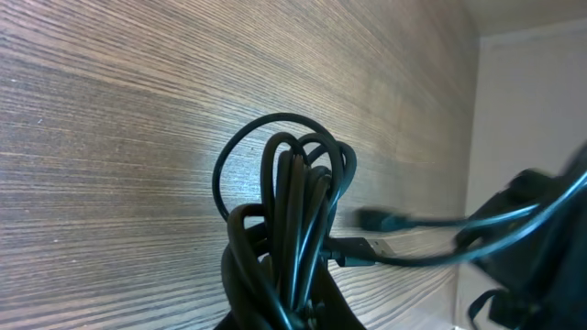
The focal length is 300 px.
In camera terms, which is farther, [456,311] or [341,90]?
[456,311]

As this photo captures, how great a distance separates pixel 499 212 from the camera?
18.7 cm

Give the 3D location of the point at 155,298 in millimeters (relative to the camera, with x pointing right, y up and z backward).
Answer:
(-92, -88, -196)

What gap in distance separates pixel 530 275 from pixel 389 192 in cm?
29.9

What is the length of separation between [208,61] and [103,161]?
0.322 ft

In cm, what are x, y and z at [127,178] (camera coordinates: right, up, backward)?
(-10.1, -0.8, -17.9)

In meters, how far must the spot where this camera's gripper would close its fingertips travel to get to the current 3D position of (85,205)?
0.14

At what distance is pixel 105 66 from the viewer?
16.7cm

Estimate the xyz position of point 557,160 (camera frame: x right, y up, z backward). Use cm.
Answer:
(60.9, 1.2, -68.0)

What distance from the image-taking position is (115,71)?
0.17 metres

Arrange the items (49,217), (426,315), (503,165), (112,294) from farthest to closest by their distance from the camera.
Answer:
(503,165) > (426,315) > (112,294) > (49,217)

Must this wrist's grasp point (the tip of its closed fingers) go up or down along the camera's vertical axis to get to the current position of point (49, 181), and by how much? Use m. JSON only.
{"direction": "up", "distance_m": 0.026}

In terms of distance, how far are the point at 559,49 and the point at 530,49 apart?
54 mm

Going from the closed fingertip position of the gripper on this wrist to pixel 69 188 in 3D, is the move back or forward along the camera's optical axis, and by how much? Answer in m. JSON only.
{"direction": "forward", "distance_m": 0.063}

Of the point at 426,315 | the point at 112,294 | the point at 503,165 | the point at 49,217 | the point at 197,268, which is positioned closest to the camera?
the point at 49,217

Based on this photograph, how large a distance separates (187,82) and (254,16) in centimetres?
8.6

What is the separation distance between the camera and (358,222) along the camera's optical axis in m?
0.38

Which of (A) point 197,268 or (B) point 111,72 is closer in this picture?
(B) point 111,72

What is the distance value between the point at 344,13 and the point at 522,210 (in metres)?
0.27

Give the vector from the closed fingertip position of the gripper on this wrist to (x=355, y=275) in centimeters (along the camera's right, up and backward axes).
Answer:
(8.1, -10.9, -29.1)

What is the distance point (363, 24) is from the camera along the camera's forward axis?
363mm

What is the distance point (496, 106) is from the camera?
768 millimetres

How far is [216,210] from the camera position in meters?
0.23

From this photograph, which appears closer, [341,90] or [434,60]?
[341,90]

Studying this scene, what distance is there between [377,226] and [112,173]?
0.35m

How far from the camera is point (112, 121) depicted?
0.562 ft

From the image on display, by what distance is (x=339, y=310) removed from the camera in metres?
0.06
